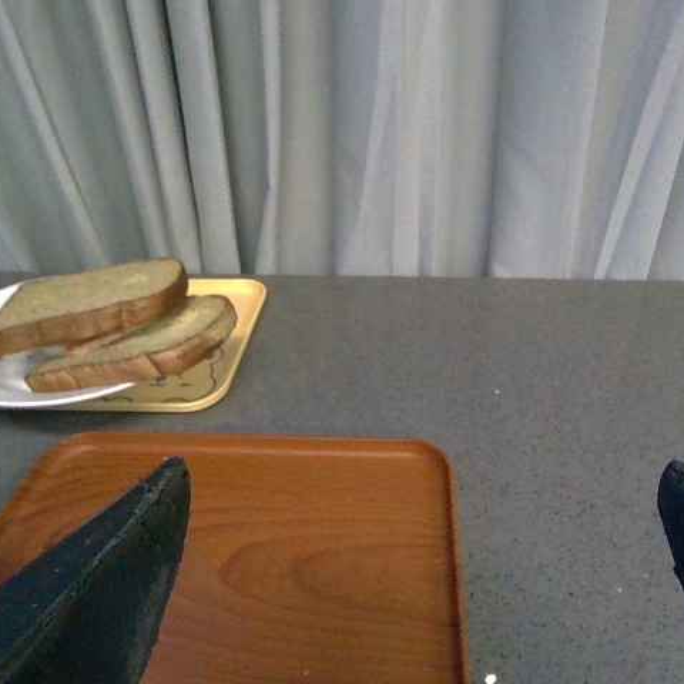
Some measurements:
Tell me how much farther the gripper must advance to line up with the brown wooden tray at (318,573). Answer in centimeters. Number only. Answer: 15.7
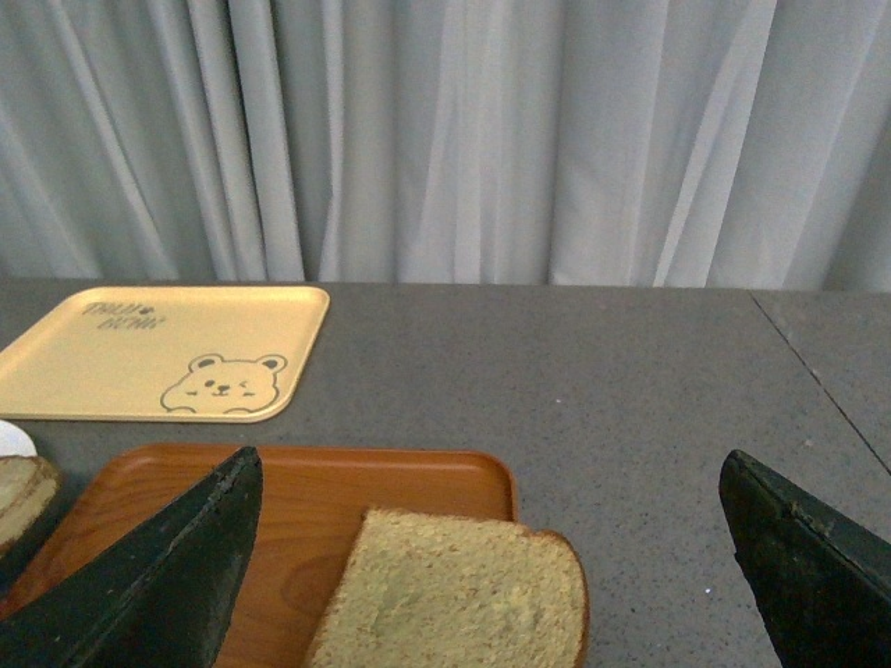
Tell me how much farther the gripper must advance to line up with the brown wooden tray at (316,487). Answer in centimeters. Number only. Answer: 22.7
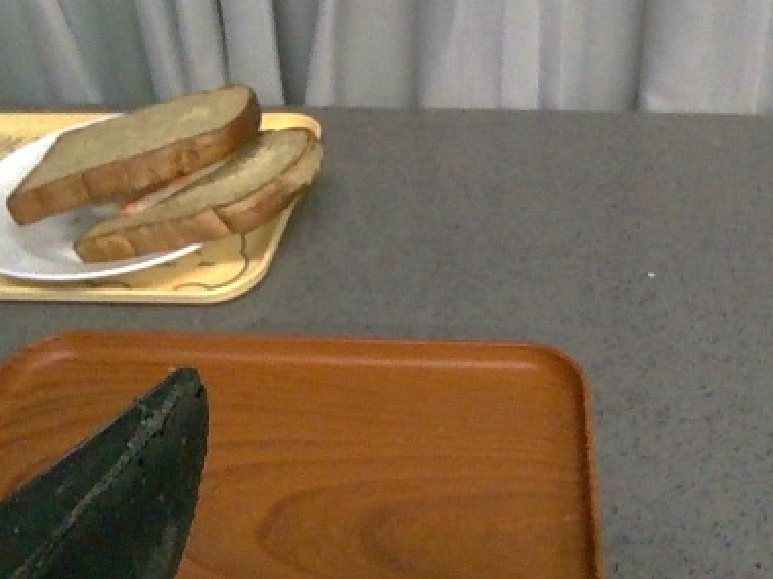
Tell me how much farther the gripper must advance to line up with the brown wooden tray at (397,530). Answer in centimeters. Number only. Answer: 16.1
